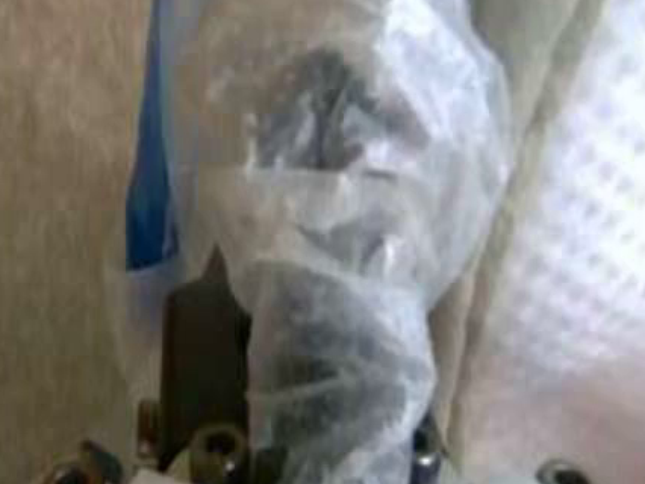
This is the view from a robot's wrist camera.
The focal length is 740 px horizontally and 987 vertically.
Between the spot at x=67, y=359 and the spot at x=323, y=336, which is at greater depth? spot at x=67, y=359
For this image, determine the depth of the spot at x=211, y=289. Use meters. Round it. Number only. 0.13
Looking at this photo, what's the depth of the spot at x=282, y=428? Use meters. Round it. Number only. 0.10
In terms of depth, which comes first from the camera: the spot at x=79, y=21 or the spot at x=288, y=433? spot at x=288, y=433
